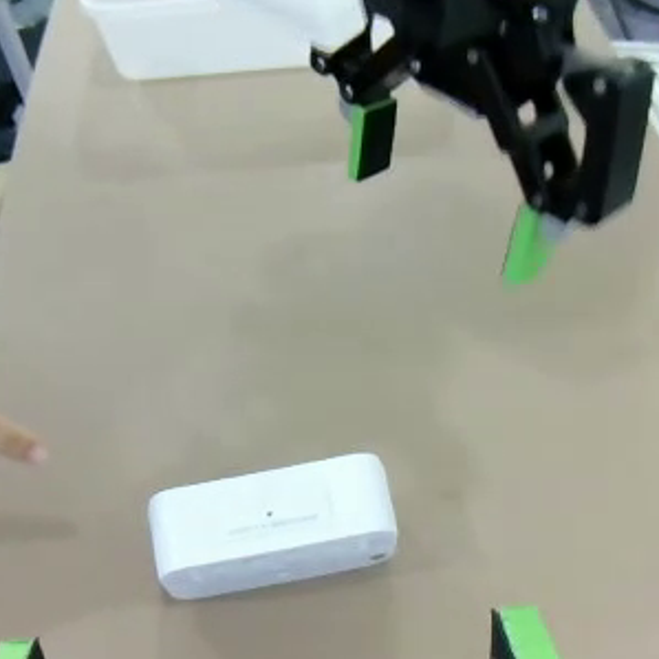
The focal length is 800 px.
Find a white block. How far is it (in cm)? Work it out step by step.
Location: (276, 523)
Edges: (154, 550), (394, 504)
Size in pixels = √((394 − 154)² + (550 − 504)²) = 244 px
True size ≈ 13.3 cm
Distance from the camera = focal length × true size / size in pixels = 800 × 13.3 / 244 = 43.6 cm
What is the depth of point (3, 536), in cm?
51.3
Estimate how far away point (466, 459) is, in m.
0.51
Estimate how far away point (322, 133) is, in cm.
66.8
